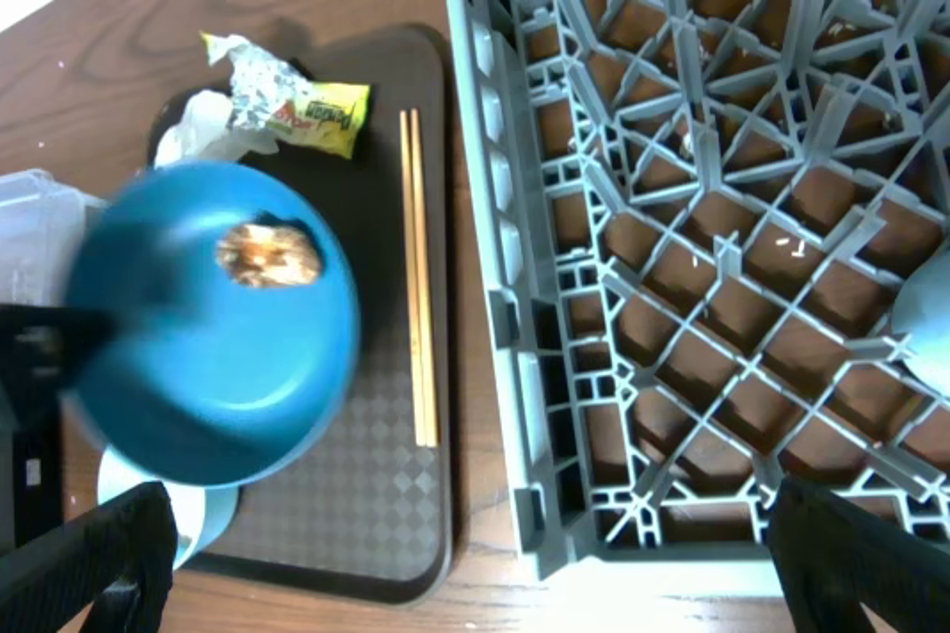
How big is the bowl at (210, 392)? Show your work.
Actual span: about 20.7 cm
Opposite edges: (198, 165), (227, 485)
Apparent span = sqrt((227 - 198)^2 + (485 - 165)^2) = 321 px
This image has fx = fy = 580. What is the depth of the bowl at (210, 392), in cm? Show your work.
Distance = focal length * actual span / apparent span = 580 * 20.7 / 321 = 37.4 cm
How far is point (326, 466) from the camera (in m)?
0.426
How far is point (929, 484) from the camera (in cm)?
23.8
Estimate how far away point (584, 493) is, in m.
0.338
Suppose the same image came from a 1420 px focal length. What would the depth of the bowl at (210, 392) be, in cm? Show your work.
Distance = focal length * actual span / apparent span = 1420 * 20.7 / 321 = 91.6 cm
